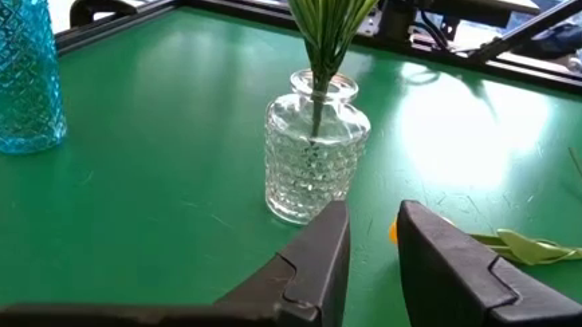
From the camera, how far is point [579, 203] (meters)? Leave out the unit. 0.395
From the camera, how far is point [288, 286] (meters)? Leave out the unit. 0.065
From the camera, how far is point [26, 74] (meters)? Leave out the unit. 0.325
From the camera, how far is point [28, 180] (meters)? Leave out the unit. 0.337
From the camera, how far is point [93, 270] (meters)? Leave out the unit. 0.274
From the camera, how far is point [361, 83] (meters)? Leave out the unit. 0.582
